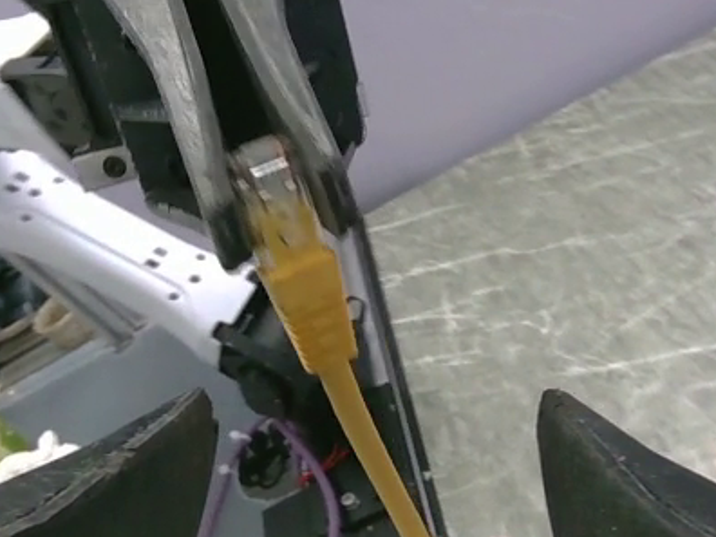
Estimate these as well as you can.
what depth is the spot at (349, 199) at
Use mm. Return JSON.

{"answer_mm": 123}

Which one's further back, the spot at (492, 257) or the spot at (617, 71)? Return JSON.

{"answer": "spot at (617, 71)"}

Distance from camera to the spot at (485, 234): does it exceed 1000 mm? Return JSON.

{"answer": false}

